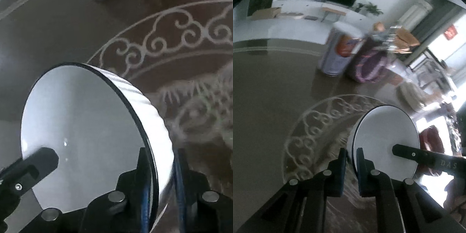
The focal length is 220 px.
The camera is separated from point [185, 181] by 8.8 cm.
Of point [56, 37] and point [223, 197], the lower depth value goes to point [223, 197].
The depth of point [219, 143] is 14.8 cm.
